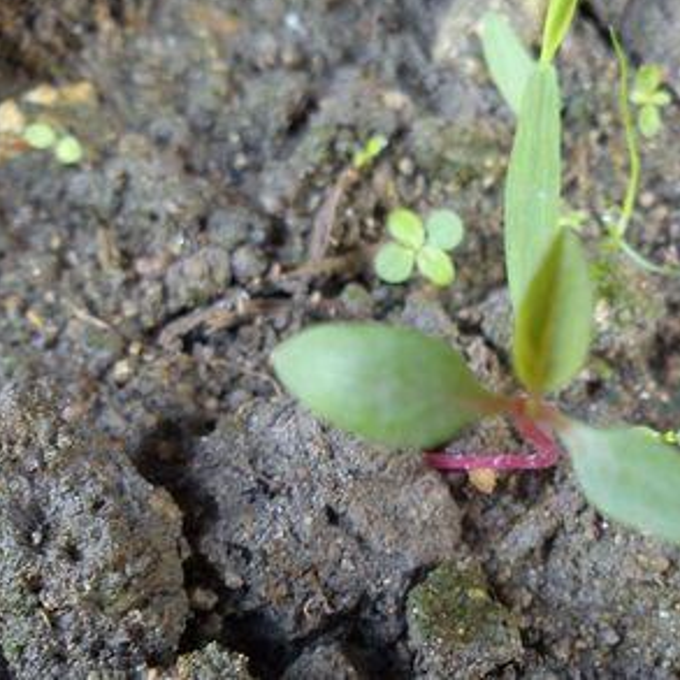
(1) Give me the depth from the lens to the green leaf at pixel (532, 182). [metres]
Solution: ~0.137 metres.
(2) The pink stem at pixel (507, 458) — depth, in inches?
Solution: ~5.6 inches.
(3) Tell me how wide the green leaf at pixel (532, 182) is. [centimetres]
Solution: ~0.4 centimetres.
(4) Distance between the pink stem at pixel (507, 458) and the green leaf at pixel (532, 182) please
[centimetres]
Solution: ~2.0 centimetres.
